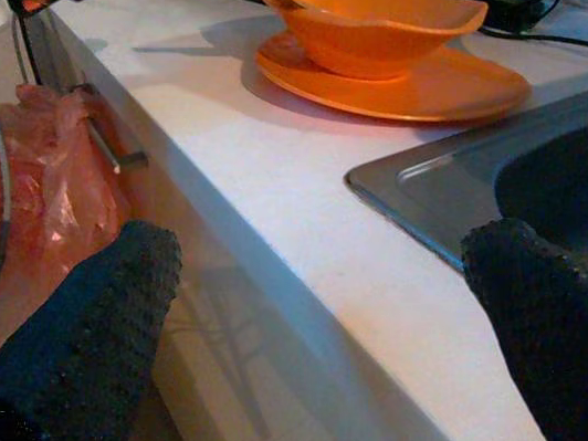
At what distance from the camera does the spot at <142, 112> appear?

~33.1 centimeters

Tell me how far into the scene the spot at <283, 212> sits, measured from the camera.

~23.6 centimeters

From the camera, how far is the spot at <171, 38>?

~44.8 centimeters

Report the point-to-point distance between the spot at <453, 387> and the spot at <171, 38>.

~42.2 centimeters

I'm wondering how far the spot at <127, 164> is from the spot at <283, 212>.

~23.1 centimeters

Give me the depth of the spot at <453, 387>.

~16.2 centimeters

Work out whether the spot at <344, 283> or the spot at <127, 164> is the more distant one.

the spot at <127, 164>

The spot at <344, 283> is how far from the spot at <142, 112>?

~22.0 centimeters

